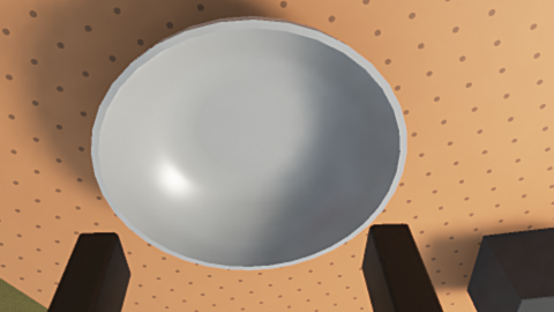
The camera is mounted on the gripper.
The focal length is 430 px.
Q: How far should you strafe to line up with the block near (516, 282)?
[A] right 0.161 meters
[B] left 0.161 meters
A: [A]
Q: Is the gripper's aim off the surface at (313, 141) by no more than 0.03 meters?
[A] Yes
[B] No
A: [B]
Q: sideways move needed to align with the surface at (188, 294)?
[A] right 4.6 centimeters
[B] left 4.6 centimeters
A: [B]
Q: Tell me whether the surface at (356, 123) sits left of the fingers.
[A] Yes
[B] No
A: [B]
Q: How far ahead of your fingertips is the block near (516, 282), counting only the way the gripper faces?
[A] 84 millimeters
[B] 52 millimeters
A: [A]
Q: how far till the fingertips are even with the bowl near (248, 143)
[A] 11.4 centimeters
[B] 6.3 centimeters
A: [A]
